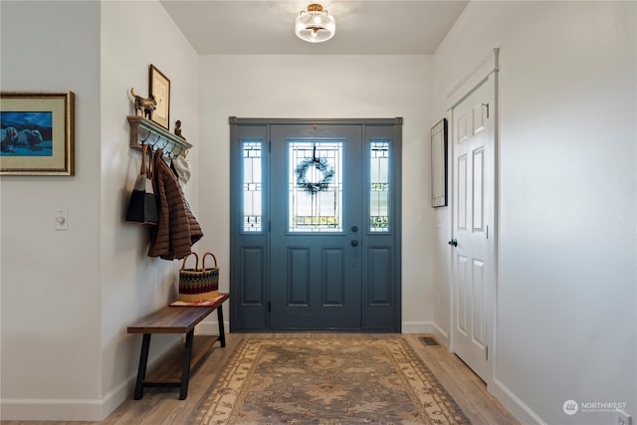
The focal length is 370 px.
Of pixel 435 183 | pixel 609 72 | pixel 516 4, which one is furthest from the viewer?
pixel 435 183

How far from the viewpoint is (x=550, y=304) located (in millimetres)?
1837

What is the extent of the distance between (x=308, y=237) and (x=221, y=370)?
153 cm

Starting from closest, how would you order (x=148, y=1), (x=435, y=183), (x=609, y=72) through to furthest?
(x=609, y=72) → (x=148, y=1) → (x=435, y=183)

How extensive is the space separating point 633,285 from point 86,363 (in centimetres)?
269

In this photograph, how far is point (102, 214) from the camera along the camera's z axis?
2.16 meters

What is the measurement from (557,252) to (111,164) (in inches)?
98.7

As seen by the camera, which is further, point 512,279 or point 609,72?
point 512,279

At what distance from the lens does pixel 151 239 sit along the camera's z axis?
2.70 m

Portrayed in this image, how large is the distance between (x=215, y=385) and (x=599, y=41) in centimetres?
287

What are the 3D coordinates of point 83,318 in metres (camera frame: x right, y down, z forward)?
(-1.36, 0.61, 2.14)

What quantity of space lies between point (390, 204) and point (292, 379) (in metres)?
2.01

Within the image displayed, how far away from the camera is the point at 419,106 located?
3898 millimetres

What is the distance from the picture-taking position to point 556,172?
1802mm

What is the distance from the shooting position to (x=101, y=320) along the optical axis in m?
2.15

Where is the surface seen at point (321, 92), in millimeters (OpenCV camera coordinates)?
(36, -1262, 3889)

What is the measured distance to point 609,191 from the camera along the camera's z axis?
147 centimetres

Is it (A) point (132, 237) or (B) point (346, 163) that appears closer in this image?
(A) point (132, 237)

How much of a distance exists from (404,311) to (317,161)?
1.81m

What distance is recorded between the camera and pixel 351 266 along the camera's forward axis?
3875mm

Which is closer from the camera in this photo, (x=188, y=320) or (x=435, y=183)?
(x=188, y=320)

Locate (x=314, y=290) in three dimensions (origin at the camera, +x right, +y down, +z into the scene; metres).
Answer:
(-0.05, 0.81, 3.87)

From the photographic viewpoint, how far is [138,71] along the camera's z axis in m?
2.62
